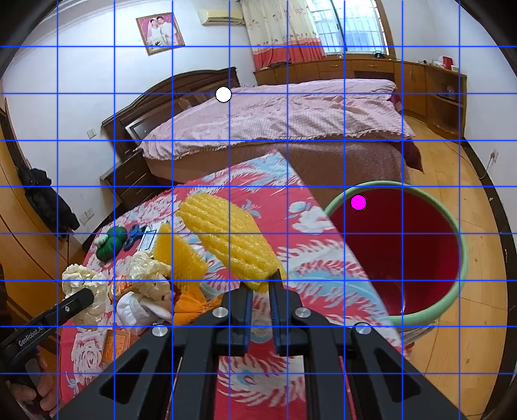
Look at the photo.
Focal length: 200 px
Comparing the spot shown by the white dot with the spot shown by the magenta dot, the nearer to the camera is the spot shown by the magenta dot.
